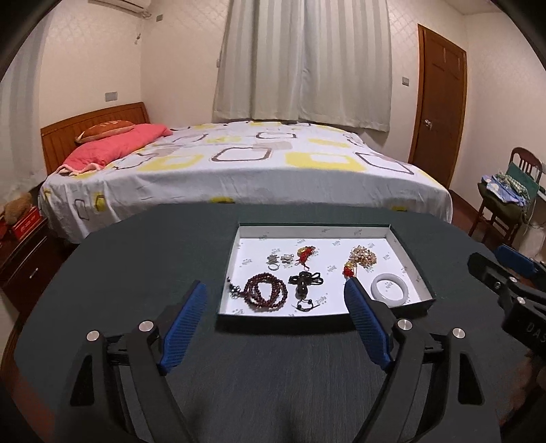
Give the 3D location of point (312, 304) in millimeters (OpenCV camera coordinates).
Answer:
(54, 111, 289)

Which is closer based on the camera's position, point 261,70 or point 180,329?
point 180,329

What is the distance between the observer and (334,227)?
0.412m

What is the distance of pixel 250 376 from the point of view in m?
0.200

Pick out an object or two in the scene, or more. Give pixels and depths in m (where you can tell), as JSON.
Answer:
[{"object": "ring", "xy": [274, 267]}, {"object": "dark grey-green table", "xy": [137, 259], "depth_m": 0.361}, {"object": "black knotted cord", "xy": [304, 285]}]

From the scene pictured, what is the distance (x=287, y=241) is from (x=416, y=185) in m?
0.500

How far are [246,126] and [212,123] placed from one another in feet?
1.774

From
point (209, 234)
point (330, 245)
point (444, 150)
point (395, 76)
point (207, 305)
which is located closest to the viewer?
point (207, 305)

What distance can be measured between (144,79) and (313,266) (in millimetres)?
2435

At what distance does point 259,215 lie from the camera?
536 millimetres

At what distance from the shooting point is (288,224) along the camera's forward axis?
410 mm

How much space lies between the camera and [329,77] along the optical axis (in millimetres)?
1443

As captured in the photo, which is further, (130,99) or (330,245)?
(130,99)

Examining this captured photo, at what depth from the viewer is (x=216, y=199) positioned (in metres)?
0.615

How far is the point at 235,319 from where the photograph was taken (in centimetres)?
24.1

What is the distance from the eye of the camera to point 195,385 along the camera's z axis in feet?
0.596

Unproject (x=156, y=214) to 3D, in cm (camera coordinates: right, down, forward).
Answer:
(-33.9, -3.9, 52.7)

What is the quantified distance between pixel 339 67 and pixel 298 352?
2.017 metres
